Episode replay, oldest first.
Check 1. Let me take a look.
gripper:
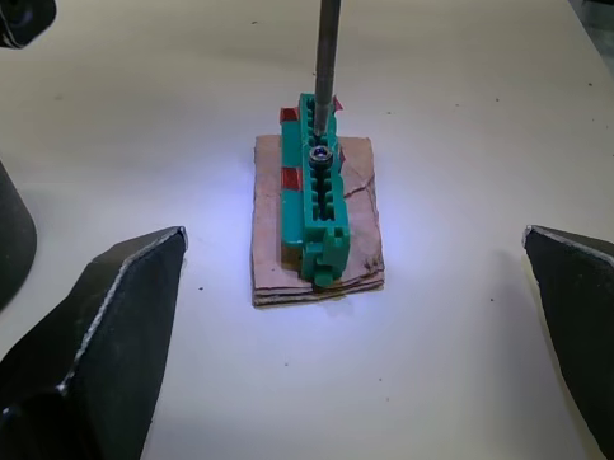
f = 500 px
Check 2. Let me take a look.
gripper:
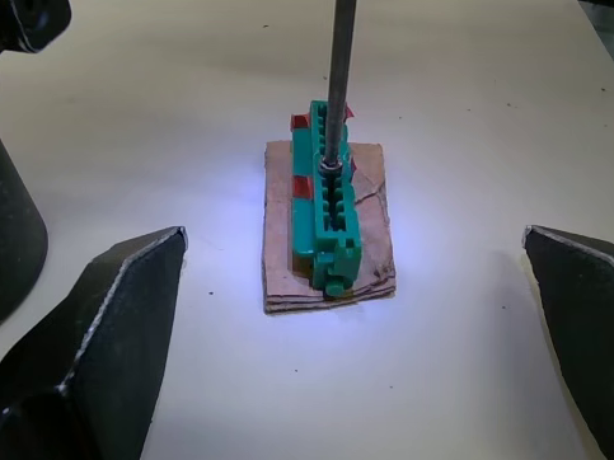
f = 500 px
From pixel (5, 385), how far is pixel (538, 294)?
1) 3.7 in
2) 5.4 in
1)
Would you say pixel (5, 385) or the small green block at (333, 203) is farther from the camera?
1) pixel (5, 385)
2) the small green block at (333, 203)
2)
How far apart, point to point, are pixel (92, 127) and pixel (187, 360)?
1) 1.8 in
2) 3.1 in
2)
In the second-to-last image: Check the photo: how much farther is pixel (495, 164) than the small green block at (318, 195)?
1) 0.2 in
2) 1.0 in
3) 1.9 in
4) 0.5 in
2)
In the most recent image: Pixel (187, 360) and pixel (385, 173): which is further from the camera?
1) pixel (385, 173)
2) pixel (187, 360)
1)
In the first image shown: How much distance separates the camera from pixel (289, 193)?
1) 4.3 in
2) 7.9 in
1)
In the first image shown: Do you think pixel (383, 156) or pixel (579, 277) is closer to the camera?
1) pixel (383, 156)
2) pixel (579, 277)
2)
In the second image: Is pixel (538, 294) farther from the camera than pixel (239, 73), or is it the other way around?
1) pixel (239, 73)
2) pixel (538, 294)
1)
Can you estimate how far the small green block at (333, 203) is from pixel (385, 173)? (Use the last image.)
1.1 in
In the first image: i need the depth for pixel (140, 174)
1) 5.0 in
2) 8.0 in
1)
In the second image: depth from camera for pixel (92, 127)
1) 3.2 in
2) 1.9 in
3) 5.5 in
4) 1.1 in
3)
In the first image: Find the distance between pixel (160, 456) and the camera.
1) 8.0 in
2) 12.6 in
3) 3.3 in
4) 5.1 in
3)
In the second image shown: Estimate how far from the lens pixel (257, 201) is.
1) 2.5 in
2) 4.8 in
2)
